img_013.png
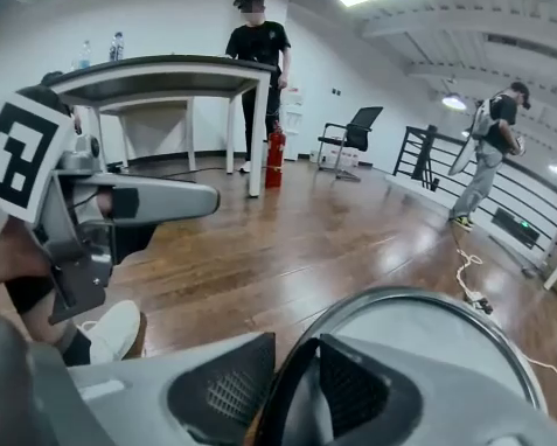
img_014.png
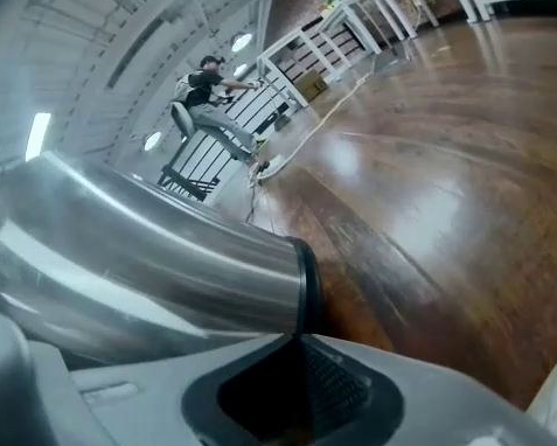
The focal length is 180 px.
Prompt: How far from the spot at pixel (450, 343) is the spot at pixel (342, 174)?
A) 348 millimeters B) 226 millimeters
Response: A

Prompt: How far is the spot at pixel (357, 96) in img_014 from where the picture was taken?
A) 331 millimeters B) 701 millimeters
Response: B

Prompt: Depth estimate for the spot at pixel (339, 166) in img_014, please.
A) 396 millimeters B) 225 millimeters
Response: A

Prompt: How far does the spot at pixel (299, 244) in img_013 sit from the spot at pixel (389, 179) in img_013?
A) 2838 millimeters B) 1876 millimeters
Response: A

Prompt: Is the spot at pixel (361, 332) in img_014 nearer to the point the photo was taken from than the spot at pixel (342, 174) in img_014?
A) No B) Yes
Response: B

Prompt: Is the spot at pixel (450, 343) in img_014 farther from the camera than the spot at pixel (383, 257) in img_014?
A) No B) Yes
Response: A

